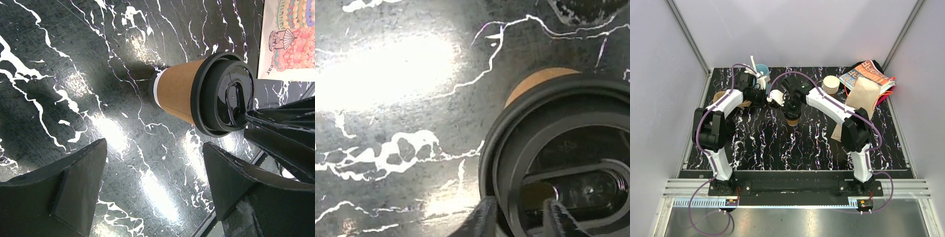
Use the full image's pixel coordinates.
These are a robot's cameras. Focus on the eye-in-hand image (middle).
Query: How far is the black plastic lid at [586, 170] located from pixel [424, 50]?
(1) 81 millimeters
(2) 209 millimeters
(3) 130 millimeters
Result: 3
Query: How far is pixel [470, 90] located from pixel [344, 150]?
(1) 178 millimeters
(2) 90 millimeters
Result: 2
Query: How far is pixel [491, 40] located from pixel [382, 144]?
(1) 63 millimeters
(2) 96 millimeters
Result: 2
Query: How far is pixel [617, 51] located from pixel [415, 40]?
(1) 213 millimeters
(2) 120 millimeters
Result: 2
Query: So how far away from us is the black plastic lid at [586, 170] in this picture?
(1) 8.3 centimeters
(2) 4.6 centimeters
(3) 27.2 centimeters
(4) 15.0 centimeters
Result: 4
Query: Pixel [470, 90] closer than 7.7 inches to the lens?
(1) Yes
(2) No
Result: 2
